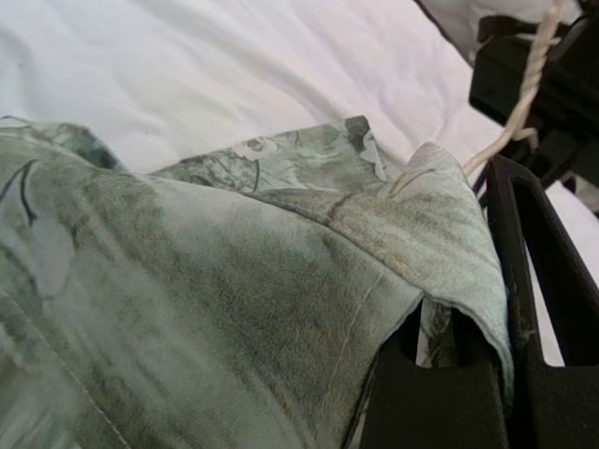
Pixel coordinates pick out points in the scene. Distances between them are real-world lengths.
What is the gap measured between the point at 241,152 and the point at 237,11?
6.55 inches

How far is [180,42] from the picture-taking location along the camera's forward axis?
54.7 centimetres

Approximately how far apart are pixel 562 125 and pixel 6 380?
0.333 meters

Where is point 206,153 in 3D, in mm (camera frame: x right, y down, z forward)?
(-67, -54, 490)

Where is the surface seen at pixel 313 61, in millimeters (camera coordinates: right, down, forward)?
(16, -156, 599)

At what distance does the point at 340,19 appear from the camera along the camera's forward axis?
636 millimetres

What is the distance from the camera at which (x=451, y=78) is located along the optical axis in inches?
26.66

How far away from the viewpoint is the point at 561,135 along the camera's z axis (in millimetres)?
320

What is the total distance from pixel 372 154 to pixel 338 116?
49 millimetres

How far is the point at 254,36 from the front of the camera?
0.583 metres

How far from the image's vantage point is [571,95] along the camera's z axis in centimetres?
30.4

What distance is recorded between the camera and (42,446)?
1.196 ft

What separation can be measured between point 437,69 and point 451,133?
0.290 ft

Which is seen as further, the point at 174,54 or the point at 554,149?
the point at 174,54

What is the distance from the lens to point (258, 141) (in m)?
0.513

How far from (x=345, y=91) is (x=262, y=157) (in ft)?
0.468

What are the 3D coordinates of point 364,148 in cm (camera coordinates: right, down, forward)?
(5.9, -6.7, 55.2)

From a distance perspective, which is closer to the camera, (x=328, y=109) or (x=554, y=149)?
(x=554, y=149)

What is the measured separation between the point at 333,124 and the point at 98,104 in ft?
0.610

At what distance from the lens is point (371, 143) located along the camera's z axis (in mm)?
555
